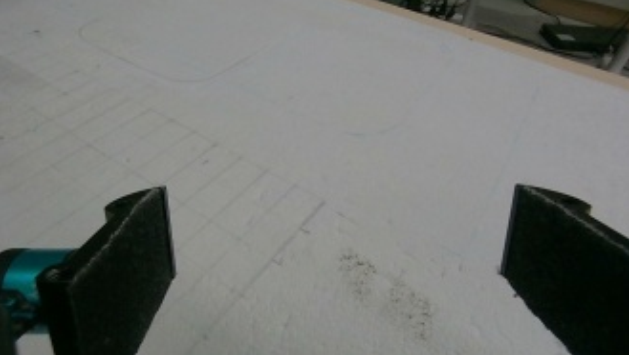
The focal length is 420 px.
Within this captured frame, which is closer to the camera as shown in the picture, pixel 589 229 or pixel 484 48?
pixel 589 229

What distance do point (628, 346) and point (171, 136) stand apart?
23.9 centimetres

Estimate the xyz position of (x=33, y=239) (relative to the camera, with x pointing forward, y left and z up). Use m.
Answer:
(0.191, 0.135, -0.030)

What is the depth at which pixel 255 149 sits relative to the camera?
254 mm

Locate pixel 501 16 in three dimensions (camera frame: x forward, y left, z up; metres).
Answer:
(2.171, -0.944, 0.816)

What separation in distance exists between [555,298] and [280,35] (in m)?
0.331

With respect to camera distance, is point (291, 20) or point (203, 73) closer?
point (203, 73)

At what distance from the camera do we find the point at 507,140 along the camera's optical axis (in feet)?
0.935

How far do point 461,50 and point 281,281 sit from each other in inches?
11.27

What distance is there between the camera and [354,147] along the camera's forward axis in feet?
0.866

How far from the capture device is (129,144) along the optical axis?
0.809ft

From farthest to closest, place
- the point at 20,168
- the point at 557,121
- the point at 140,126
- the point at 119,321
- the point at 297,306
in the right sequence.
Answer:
the point at 557,121
the point at 140,126
the point at 20,168
the point at 297,306
the point at 119,321

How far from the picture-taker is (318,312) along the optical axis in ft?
0.588

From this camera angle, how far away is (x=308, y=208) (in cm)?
22.3

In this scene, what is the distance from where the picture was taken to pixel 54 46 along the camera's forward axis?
0.322 m

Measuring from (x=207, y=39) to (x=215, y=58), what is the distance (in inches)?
1.32

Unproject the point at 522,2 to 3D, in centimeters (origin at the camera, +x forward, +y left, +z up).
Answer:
(234.1, -113.0, 95.1)

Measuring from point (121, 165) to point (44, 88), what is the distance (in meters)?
0.105

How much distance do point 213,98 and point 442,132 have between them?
15.9cm

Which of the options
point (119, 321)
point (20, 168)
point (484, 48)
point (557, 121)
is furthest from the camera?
point (484, 48)

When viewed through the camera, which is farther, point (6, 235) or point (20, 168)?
point (20, 168)

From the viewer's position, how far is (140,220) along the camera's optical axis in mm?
83

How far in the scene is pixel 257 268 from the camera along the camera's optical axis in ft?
0.630
